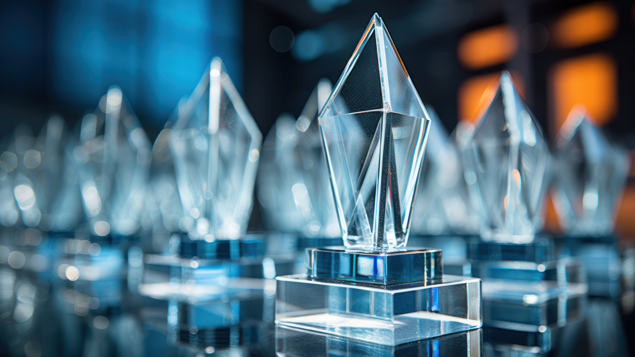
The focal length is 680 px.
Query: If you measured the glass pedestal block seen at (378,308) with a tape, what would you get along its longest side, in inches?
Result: 5.9
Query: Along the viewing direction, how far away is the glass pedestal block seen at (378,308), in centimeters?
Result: 47.7
